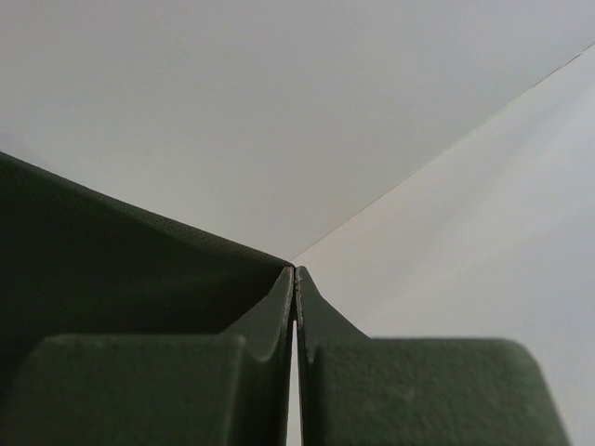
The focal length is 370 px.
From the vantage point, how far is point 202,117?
615mm

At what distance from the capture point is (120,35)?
0.544m

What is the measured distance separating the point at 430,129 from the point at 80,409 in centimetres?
64.4

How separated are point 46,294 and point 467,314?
0.404m

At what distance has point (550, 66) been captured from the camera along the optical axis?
530 millimetres

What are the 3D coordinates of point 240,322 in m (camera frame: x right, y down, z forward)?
(-0.014, 0.023, 0.089)

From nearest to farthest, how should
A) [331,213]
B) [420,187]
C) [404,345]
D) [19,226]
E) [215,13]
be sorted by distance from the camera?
[404,345] < [19,226] < [215,13] < [420,187] < [331,213]

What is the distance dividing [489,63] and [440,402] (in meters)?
0.628

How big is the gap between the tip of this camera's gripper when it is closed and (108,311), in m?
0.082

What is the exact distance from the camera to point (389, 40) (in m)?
0.526

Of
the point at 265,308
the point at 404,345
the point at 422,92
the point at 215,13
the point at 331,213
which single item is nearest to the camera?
the point at 404,345

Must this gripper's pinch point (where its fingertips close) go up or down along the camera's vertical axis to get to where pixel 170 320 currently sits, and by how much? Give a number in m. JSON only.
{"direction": "down", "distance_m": 0.021}

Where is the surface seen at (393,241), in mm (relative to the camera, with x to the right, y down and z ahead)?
(153, 22, 583)

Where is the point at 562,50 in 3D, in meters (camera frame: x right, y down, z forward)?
(0.379, -0.252, 0.517)

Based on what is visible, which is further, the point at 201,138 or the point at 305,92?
the point at 201,138

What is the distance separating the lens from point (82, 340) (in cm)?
3.4

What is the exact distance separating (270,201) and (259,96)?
0.667ft

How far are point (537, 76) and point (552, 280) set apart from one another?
1.133 feet

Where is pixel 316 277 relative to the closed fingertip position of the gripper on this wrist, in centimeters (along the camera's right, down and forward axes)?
(3.7, 7.6, 54.3)

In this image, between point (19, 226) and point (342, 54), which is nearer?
point (19, 226)

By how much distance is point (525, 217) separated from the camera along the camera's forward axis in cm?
42.7

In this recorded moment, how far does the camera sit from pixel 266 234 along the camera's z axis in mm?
766

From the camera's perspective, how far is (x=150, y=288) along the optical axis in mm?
154

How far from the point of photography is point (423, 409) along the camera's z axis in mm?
30

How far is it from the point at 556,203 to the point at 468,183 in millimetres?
137

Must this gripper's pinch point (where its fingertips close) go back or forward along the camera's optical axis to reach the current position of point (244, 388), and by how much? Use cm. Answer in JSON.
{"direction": "back", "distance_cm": 11.0}

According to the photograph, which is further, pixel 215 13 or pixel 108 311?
pixel 215 13
